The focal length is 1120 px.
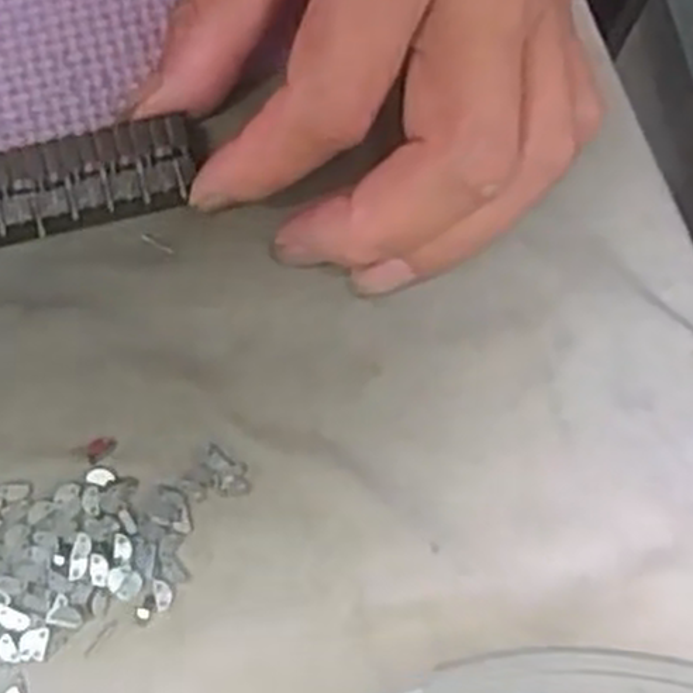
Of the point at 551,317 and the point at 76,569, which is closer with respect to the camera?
the point at 76,569

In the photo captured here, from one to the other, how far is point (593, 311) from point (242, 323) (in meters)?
0.078

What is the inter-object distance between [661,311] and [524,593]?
7.4 cm

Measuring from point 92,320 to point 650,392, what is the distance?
0.124 metres

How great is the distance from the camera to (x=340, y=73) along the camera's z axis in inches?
8.55

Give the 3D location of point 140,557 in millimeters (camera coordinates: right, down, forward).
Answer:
(-43, 44, 229)

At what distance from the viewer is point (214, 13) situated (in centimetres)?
24.3

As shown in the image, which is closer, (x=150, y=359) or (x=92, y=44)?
(x=150, y=359)

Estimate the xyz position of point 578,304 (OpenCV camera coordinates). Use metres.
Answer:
(0.051, -0.009, 0.254)

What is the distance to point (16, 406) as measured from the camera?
0.779ft

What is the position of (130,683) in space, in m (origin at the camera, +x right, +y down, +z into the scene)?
(-0.044, 0.068, 0.221)

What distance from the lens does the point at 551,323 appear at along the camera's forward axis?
0.251 m

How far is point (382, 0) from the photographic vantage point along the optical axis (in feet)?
0.702

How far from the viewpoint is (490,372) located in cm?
24.7

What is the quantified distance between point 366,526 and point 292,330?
0.150 feet

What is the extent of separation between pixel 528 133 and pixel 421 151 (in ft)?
0.072

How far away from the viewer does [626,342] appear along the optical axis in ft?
0.834

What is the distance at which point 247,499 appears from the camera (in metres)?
0.235

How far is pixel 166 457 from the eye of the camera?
0.236 meters
